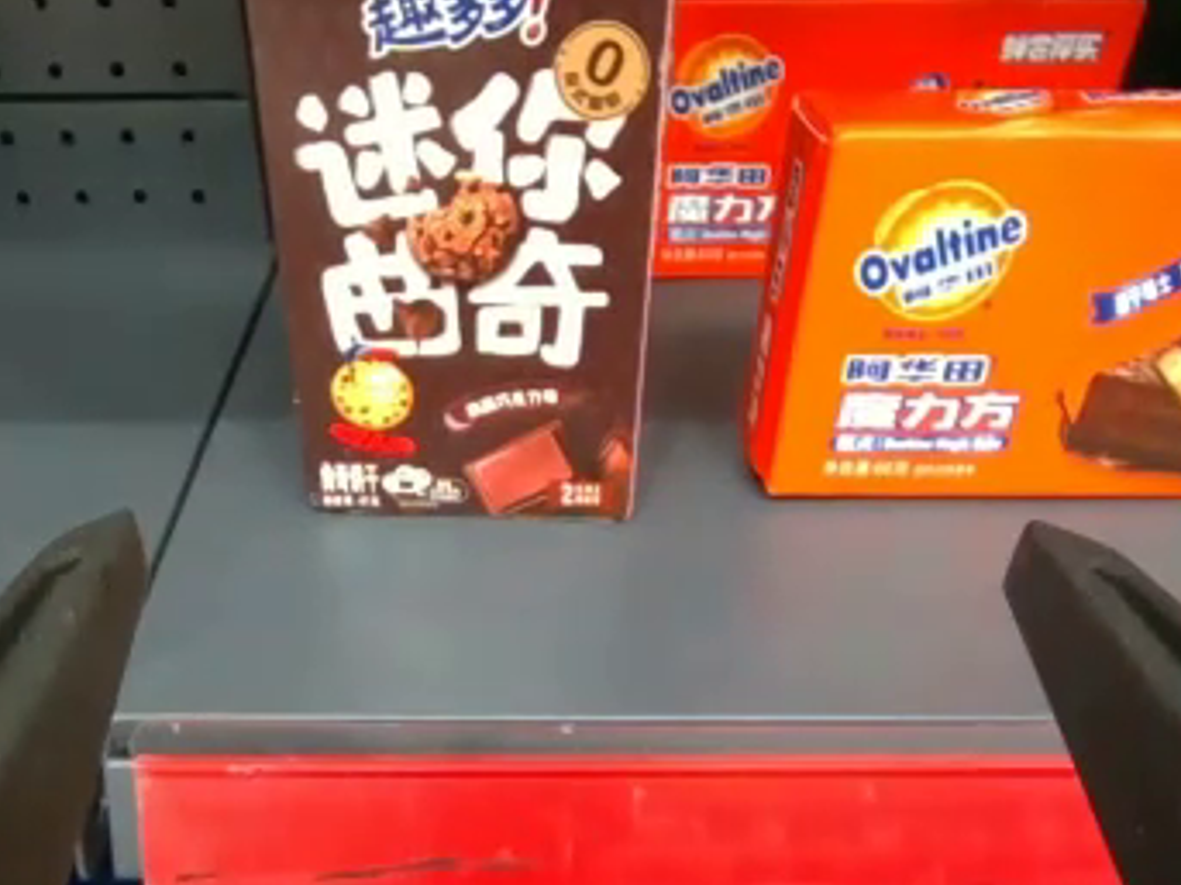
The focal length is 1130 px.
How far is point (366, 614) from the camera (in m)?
0.278
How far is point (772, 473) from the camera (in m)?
0.313
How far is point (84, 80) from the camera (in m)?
0.427
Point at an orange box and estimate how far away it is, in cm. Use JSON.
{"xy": [1148, 297], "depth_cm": 28.1}
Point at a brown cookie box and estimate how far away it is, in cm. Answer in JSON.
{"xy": [459, 259], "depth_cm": 26.3}
